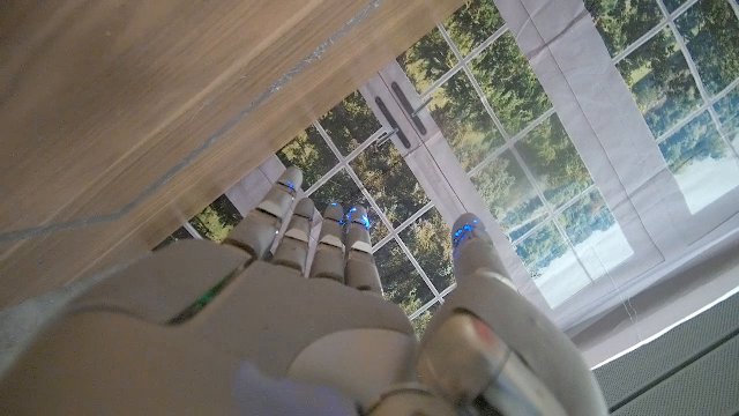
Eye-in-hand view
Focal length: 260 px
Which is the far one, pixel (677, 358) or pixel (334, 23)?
Pixel (677, 358)
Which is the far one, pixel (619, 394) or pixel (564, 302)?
Pixel (619, 394)
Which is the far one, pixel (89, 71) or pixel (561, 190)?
Pixel (561, 190)
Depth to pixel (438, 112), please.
0.578 m
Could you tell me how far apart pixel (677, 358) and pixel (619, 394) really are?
0.283 m
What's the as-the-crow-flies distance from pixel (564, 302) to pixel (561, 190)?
0.267 m
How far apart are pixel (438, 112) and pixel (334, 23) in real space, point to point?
0.349 m
